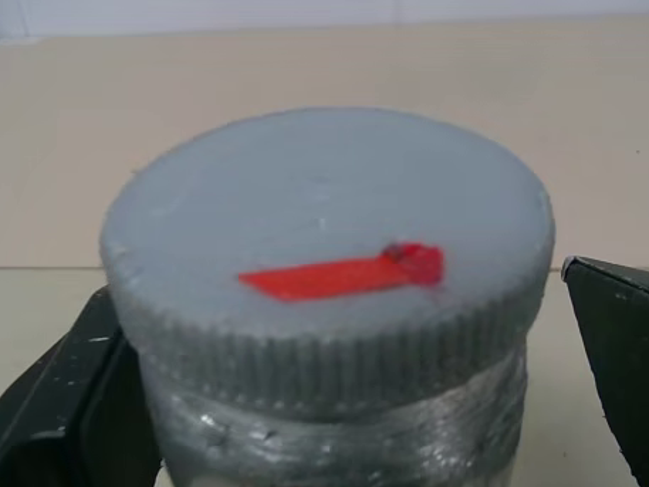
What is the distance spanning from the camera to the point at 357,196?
6.1cm

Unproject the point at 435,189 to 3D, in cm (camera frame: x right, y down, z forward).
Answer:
(1.2, -0.6, 6.2)

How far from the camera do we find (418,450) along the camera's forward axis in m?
0.06

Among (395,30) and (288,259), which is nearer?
(288,259)

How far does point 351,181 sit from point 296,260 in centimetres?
1.3

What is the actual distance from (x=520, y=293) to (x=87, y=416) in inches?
1.89

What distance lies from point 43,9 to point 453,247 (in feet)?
2.15

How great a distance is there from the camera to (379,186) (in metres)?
0.06

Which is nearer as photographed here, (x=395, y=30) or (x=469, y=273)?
(x=469, y=273)

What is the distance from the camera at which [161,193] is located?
65 mm

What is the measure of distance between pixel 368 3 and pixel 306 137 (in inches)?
20.25

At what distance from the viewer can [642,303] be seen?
7.4cm

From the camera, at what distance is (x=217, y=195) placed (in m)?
0.06

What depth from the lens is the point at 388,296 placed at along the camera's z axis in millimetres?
52

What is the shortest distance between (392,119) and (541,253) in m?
0.03

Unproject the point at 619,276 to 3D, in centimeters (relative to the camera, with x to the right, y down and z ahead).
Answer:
(4.3, 0.5, 8.0)

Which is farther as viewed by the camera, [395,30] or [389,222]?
[395,30]

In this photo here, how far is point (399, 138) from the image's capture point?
2.73 inches

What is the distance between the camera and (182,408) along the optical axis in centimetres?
6.0

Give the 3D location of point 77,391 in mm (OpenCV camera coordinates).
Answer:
(-27, 16, 61)
